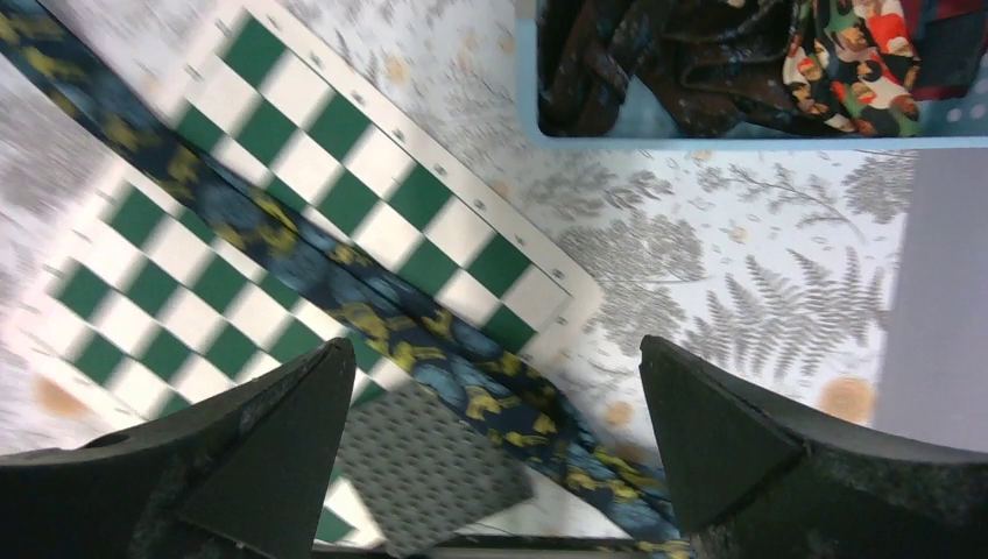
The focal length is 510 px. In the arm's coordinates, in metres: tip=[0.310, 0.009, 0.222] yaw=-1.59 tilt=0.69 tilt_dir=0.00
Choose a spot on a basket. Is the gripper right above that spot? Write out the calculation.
Basket: at (952, 119)
Going straight down, the gripper lands at: (504, 255)
Gap right in the picture ≈ 0.277 m
Gap up in the picture ≈ 0.087 m
Picture right, in the arm's axes = (cos(yaw), sin(yaw)) = (cos(-1.59), sin(-1.59)) = (-0.019, -1.000)
Picture up, in the arm's axes = (-sin(yaw), cos(yaw)) = (1.000, -0.019)
Move = gap right × picture right + gap up × picture up = 0.277 × (-0.019, -1.000) + 0.087 × (1.000, -0.019) = (0.082, -0.279) m
Goal = tip + move = (0.310, 0.009) + (0.082, -0.279) = (0.392, -0.270) m
Distance to move = √(0.082² + (-0.279)²) = 0.291 m
Lined up (within 0.02 m)? 0.291 ≥ 0.02, so no
